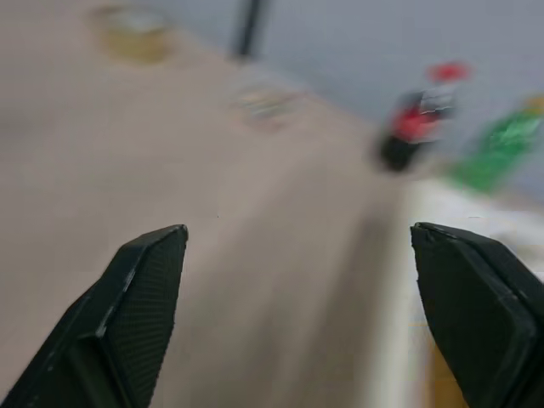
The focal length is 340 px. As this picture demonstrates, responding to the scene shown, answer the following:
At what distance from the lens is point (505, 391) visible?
6.0cm

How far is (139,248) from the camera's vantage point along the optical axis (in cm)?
7.5

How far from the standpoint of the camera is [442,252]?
0.081m

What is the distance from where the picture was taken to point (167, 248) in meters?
0.086

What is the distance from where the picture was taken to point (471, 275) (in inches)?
2.70

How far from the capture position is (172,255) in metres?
0.090

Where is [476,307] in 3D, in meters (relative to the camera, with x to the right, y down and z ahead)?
(0.042, 0.021, 0.067)

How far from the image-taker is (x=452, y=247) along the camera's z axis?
0.252ft

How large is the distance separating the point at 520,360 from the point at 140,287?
0.071m

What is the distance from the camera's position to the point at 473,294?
0.223ft

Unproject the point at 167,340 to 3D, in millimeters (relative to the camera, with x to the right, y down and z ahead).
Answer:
(-25, 34, 82)

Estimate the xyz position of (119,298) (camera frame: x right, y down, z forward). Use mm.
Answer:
(-28, 18, 62)

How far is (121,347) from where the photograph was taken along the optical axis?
2.42 inches

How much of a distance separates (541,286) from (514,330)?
0.47 inches

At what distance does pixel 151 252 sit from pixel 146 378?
2.6 centimetres
